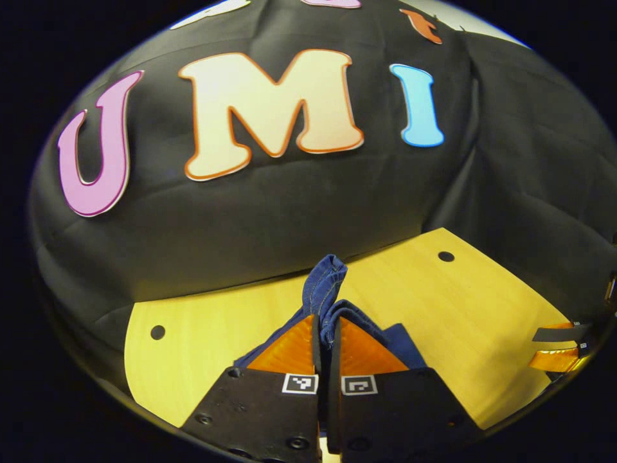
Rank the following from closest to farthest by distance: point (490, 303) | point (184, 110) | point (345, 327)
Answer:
point (345, 327), point (184, 110), point (490, 303)

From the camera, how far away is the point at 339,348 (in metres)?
0.093

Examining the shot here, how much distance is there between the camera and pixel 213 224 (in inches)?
14.31

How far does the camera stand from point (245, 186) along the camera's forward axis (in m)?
0.347

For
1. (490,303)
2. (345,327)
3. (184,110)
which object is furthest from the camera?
(490,303)

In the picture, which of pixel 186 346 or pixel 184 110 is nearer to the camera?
pixel 184 110

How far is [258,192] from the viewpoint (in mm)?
361

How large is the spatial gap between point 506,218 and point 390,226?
1.621ft

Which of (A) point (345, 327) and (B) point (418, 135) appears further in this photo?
(B) point (418, 135)

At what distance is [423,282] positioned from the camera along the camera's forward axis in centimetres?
43.4

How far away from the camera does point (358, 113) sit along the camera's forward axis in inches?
13.27

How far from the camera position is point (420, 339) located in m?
0.306

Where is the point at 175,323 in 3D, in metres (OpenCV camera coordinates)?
(-0.350, 0.259, 0.394)

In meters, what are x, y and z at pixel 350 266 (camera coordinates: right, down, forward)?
(0.110, 0.105, 0.525)

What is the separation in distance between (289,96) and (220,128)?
0.132m

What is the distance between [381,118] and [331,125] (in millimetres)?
123

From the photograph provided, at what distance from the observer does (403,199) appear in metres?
0.483

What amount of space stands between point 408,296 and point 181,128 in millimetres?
590

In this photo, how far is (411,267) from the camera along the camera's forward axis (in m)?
0.488

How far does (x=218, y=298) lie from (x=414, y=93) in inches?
29.83

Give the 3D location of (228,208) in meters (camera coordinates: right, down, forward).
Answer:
(-0.148, -0.048, 0.357)

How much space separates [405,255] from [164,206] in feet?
1.964

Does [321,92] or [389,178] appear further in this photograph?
[389,178]
